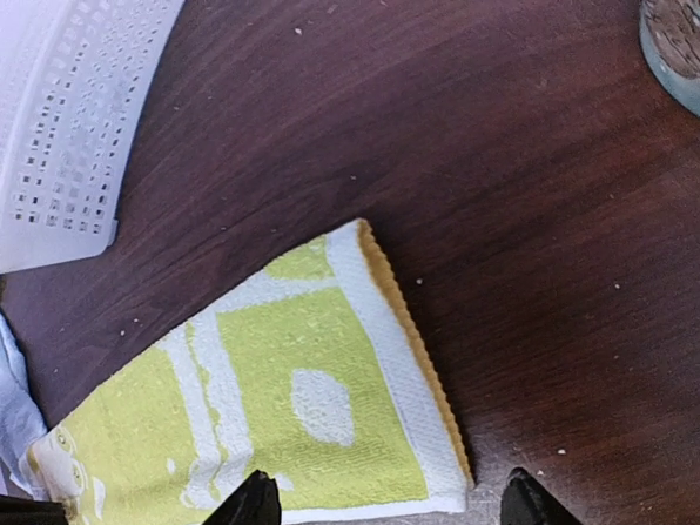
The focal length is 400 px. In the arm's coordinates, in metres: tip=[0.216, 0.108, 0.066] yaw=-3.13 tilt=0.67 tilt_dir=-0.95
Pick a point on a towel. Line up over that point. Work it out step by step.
Towel: pixel (301, 381)
Spot straight below the gripper: (442, 444)
Gap right in the picture ~ -0.059 m
Gap up in the picture ~ 0.022 m
Picture right, in the arm's axes = (cos(yaw), sin(yaw)) = (cos(-3.13), sin(-3.13)) = (-1.000, -0.012)
Picture up, in the arm's axes = (-sin(yaw), cos(yaw)) = (0.012, -1.000)
Move = gap right * picture right + gap up * picture up = -0.059 * (-1.000, -0.012) + 0.022 * (0.012, -1.000) = (0.059, -0.021) m
Goal = tip + move = (0.216, 0.108) + (0.059, -0.021) = (0.275, 0.087) m
Distance to move = sqrt(0.059**2 + (-0.021)**2) = 0.063 m
Lined up already (within 0.02 m)? 0.063 >= 0.02, so no
